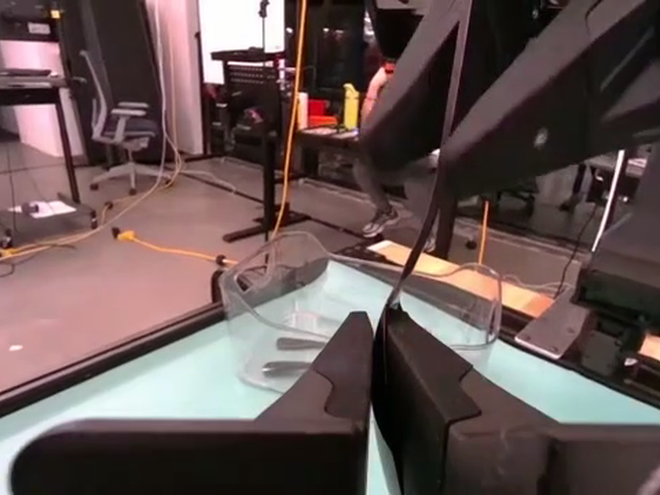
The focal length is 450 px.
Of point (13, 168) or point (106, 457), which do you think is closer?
point (106, 457)

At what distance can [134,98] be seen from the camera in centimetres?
353.2

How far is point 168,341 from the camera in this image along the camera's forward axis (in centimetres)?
49.9

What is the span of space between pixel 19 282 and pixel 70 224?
27.80 inches

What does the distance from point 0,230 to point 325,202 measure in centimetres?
227.1

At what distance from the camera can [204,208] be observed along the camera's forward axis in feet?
11.30

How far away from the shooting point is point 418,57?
0.11m

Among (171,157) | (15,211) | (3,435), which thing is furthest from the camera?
(171,157)

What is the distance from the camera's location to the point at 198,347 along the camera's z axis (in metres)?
0.50

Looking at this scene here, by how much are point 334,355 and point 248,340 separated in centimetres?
36.3

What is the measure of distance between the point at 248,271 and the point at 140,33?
367.6cm

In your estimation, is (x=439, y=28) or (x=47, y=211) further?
(x=47, y=211)

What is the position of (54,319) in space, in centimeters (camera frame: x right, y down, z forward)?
(-123.1, 32.3, 197.1)

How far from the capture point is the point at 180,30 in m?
3.85

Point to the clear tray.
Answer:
[300, 316]

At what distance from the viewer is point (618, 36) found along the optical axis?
88mm

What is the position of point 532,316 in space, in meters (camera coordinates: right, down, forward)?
(0.262, 0.090, 0.571)

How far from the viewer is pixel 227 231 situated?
304.7 centimetres
